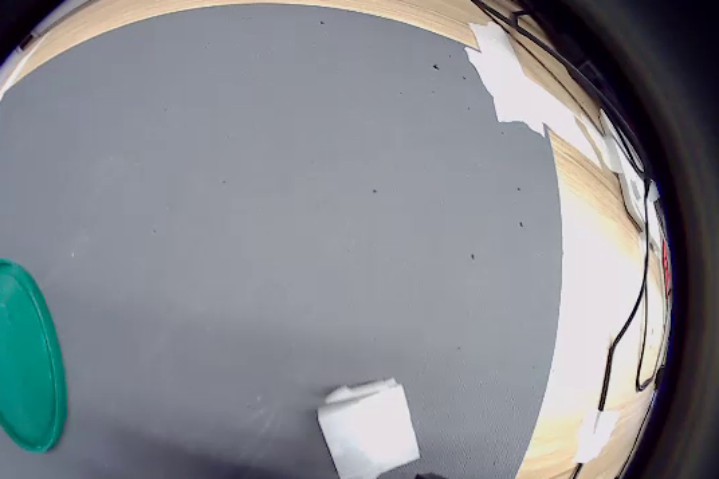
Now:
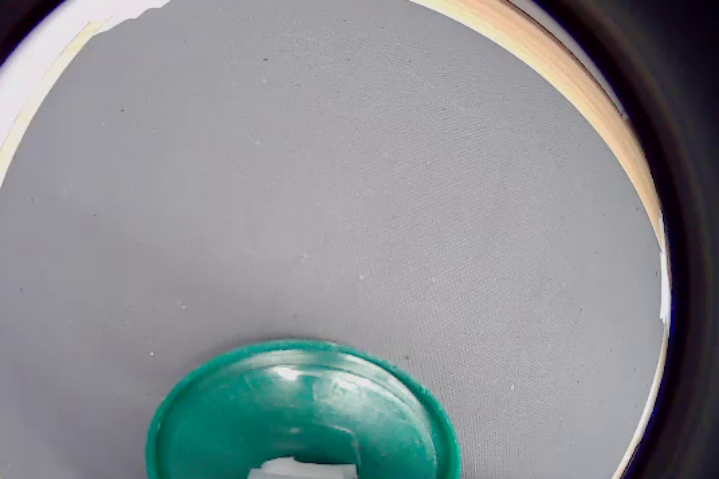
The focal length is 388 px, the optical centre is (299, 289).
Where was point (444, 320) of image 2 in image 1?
[32, 228]
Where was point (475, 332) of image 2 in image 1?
[45, 227]
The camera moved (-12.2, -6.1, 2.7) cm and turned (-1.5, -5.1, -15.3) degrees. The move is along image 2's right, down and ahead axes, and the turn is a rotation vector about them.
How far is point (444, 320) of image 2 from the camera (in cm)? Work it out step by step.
Same point in image 1: (32, 228)
Lens distortion: too large to triangulate
Depth ≈ 8.8 cm
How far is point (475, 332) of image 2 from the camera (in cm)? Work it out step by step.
Same point in image 1: (45, 227)
Lens distortion: too large to triangulate
Depth ≈ 8.7 cm
